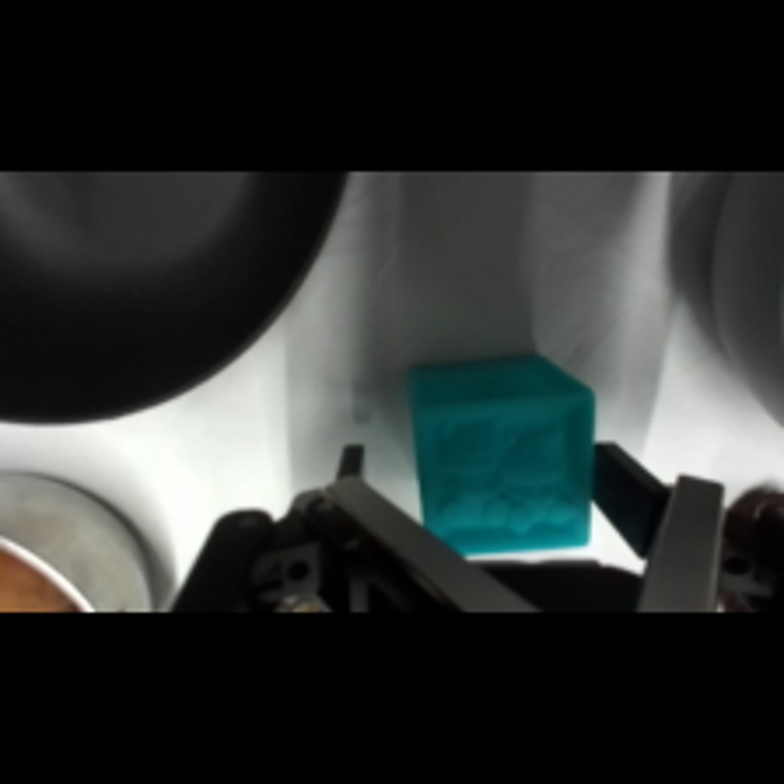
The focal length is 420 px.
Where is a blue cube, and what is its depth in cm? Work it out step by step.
Pixel: (502, 456)
Opposite edges: (418, 462), (592, 448)
Size in the image = sqrt((592 - 418)**2 + (462 - 448)**2) = 175 px
True size ~ 5.7 cm
Depth = focal length * true size / size in the image = 420 * 5.7 / 175 = 13.7 cm
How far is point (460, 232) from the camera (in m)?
0.161
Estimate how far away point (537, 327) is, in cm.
17.2
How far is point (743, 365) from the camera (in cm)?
14.1
